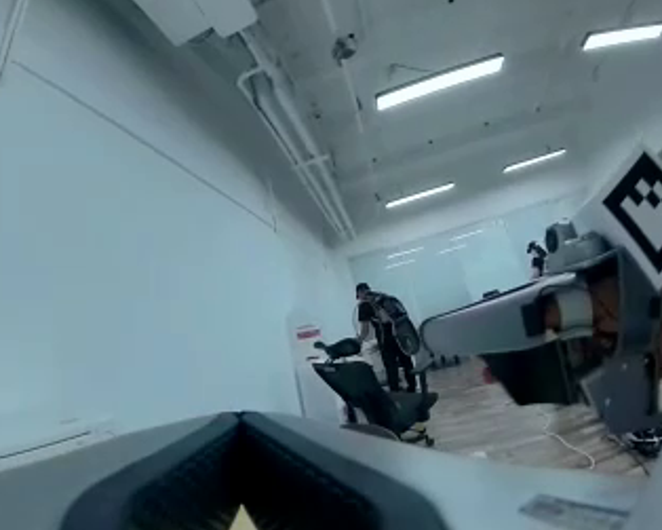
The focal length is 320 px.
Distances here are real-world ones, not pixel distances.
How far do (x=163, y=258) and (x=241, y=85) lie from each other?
1421 millimetres

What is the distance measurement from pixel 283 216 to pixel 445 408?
2885 millimetres

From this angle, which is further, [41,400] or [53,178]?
[53,178]

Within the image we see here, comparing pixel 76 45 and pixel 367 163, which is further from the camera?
pixel 367 163

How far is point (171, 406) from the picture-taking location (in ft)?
3.678

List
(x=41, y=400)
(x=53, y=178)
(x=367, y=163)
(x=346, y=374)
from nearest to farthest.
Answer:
(x=41, y=400), (x=53, y=178), (x=346, y=374), (x=367, y=163)

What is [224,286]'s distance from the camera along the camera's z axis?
1849mm

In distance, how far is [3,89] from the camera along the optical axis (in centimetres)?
57.6

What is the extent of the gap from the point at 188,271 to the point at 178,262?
0.302 feet

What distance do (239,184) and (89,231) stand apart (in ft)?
5.652

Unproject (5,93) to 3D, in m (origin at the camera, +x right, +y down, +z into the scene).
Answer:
(-0.978, -0.566, 0.584)

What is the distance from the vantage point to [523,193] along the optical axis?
551.6 cm

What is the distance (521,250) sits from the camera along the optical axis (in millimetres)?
5418

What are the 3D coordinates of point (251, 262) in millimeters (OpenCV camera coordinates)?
(-592, -16, 2376)

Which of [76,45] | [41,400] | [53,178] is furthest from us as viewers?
[76,45]

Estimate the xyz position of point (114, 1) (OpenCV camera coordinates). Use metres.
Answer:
(-1.139, -1.590, 1.243)

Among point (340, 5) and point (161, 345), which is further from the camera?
point (340, 5)

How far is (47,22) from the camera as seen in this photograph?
763mm

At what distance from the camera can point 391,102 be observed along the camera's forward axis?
2.792 meters

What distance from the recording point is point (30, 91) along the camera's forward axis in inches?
27.03

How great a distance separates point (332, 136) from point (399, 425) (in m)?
3.796

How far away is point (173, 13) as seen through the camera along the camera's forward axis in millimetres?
1339

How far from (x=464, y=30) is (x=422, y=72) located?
701 mm
